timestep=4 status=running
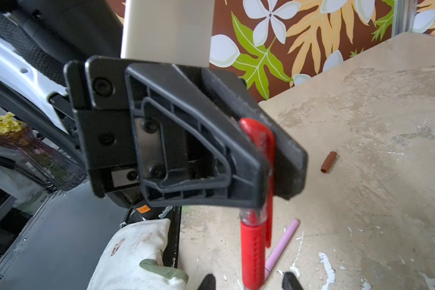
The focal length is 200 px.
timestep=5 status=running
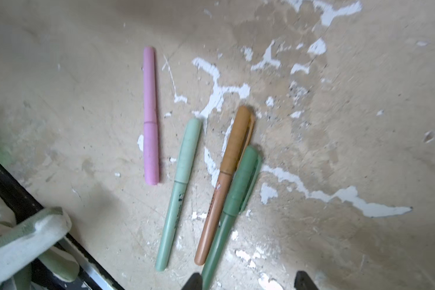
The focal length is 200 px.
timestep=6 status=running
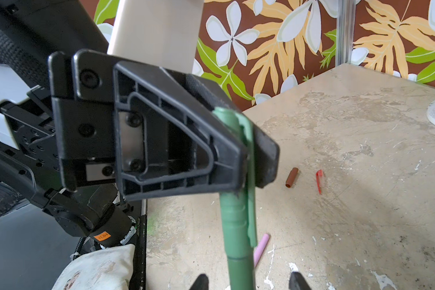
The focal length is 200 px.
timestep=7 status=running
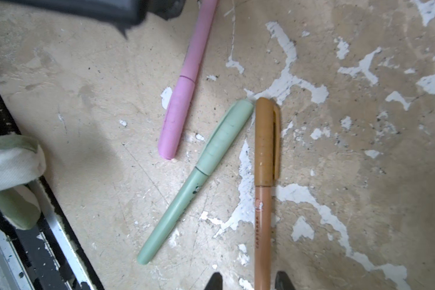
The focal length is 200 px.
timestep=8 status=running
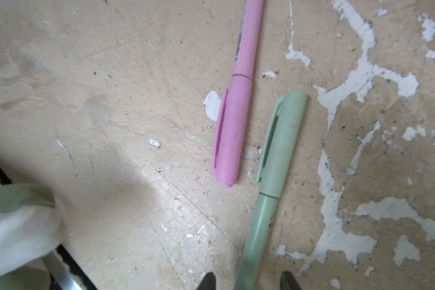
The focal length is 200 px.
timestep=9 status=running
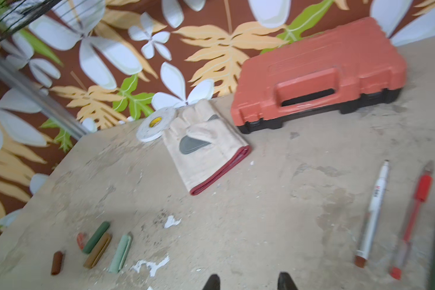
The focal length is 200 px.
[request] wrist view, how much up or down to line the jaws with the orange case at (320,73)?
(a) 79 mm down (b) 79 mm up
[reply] (b)
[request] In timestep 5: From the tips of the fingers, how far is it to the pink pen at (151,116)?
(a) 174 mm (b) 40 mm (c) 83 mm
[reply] (a)
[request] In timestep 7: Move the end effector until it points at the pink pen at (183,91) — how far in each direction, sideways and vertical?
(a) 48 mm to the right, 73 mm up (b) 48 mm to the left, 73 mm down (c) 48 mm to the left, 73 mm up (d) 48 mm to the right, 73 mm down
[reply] (c)
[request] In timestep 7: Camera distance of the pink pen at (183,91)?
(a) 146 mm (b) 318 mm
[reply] (a)
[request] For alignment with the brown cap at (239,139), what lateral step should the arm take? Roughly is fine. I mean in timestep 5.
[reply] 7 mm to the left
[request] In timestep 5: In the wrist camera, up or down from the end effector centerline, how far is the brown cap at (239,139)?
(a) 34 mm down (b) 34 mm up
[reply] (b)
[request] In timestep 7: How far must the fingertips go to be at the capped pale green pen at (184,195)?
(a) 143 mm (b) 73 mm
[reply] (b)
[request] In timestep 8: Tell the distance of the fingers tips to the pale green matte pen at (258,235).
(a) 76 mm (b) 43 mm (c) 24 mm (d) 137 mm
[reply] (c)
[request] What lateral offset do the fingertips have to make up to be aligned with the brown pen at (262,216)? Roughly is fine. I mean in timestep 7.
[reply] 10 mm to the right
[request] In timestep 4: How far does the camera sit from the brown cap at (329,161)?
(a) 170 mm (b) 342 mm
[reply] (b)
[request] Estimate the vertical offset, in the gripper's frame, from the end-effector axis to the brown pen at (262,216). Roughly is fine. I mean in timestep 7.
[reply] 4 mm up
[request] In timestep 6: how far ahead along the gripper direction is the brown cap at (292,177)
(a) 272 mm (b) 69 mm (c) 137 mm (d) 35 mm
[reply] (a)
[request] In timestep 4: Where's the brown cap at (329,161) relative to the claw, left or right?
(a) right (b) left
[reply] (a)
